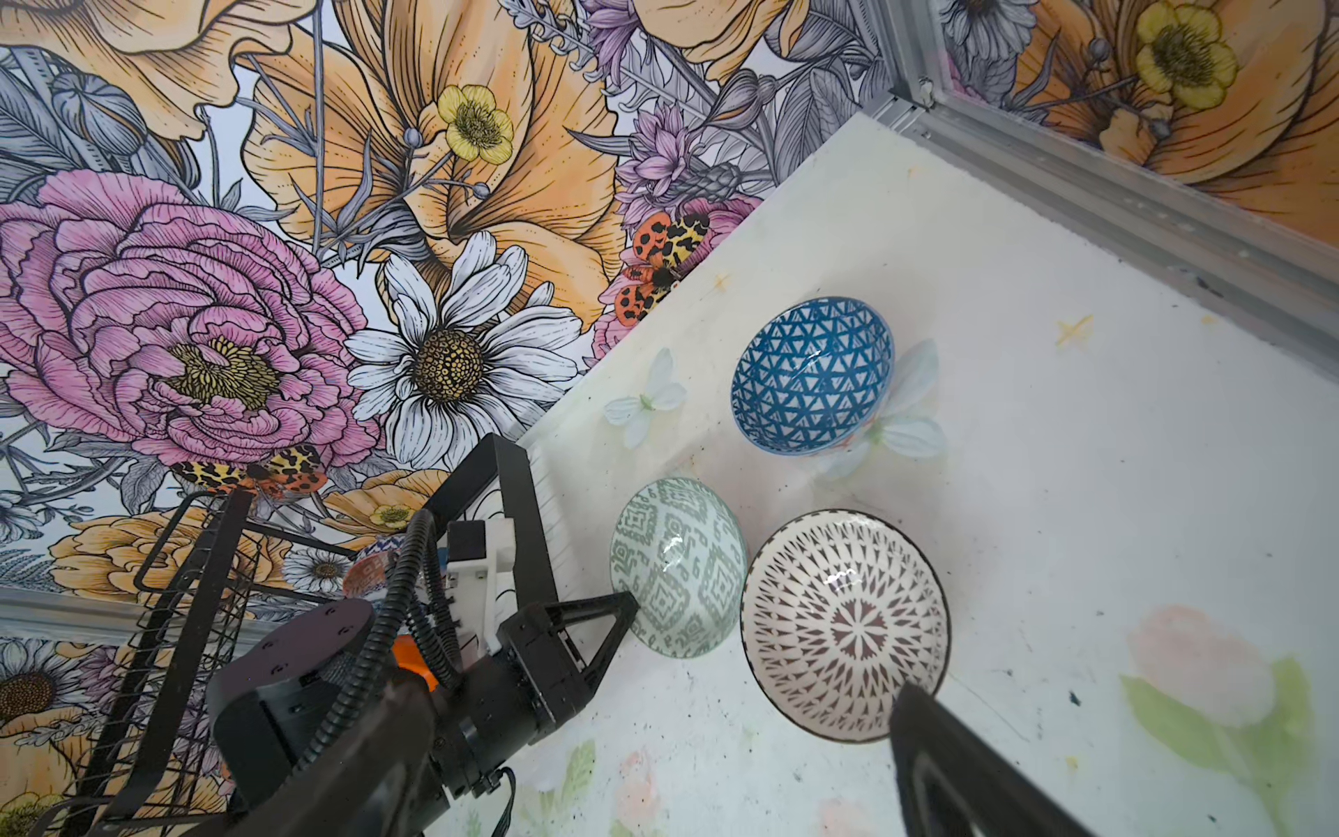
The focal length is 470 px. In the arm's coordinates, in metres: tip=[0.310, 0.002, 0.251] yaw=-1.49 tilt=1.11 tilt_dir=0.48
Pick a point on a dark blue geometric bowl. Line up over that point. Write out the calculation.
Dark blue geometric bowl: at (816, 364)
Where the gripper would land: (931, 718)
Offset right in the picture ~ -0.023 m
Offset up in the picture ~ 0.234 m
Picture right, in the arm's axes = (cos(yaw), sin(yaw)) = (cos(-1.49), sin(-1.49)) = (0.081, -0.997)
Picture up, in the arm's axes = (-sin(yaw), cos(yaw)) = (0.997, 0.081)
Move = offset right * picture right + offset up * picture up = -0.023 * (0.081, -0.997) + 0.234 * (0.997, 0.081) = (0.231, 0.042) m
New position = tip + move = (0.310, 0.002) + (0.231, 0.042) = (0.541, 0.044) m
Distance to move = sqrt(0.231**2 + 0.042**2) = 0.235 m
Lined up to begin with (within 0.02 m)? 0.235 >= 0.02, so no
